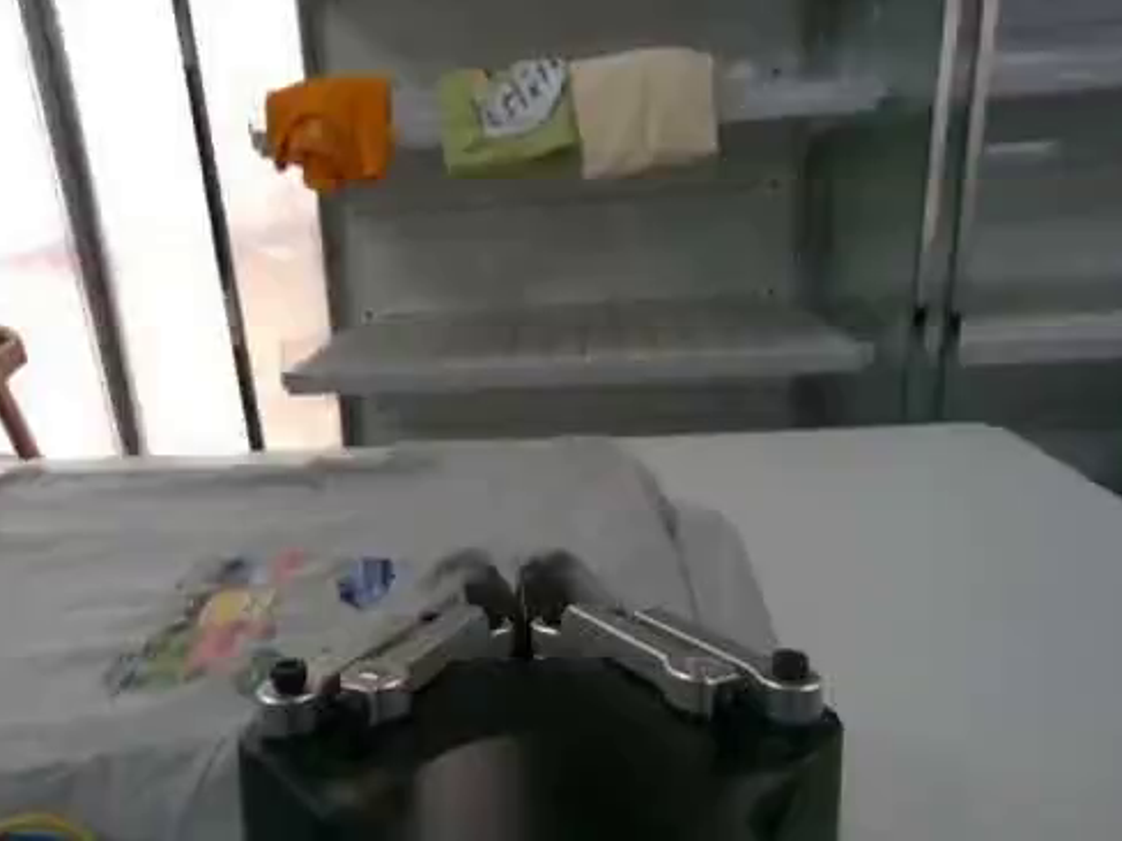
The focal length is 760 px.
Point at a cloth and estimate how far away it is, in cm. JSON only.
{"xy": [642, 90], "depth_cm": 104.1}
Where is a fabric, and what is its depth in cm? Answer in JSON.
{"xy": [504, 109], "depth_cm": 106.5}
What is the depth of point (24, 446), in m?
1.689
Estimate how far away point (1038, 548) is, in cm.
42.9
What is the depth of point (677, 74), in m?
1.033
